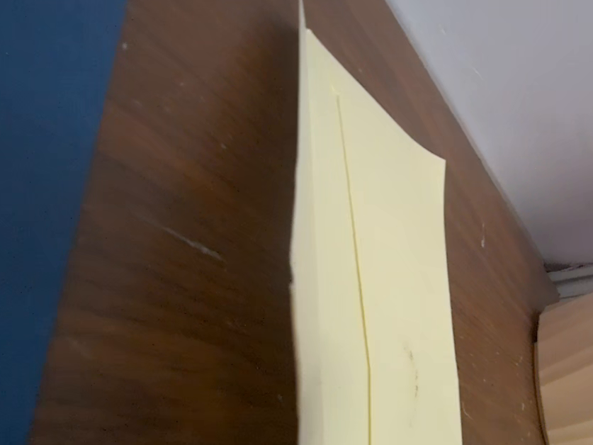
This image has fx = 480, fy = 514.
Input: depth from camera for the spot at pixel [229, 74]
In meters, please. No need to be exact. Just the number.
Output: 0.14
Input: The spot at pixel [66, 401] — depth? In meters, please. No need to be exact. Just the number.
Output: 0.09
Input: Find out if the spot at pixel [143, 207] is farther than 0.2 meters from the camera
(Y/N)
Output: N
Input: Please report the distance between the lens and the spot at pixel [101, 176]. In meters, please. No need to be exact. Just the number.
Output: 0.10
